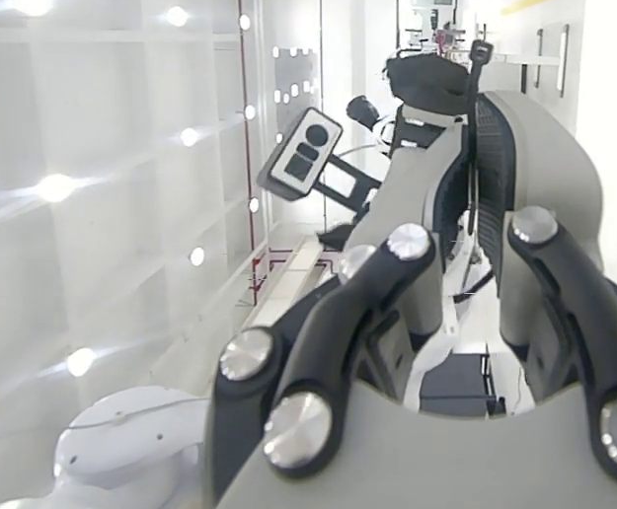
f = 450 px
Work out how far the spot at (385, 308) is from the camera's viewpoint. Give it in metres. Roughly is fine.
0.08 metres, roughly.
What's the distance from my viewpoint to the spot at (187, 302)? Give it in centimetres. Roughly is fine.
Estimated at 692 centimetres.
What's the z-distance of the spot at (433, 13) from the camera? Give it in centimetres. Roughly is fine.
611 centimetres, roughly.
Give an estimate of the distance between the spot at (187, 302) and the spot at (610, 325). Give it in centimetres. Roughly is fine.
702 centimetres
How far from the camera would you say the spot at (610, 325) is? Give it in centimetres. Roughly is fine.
6 centimetres or so.
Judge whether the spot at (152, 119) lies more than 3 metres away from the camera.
Yes.
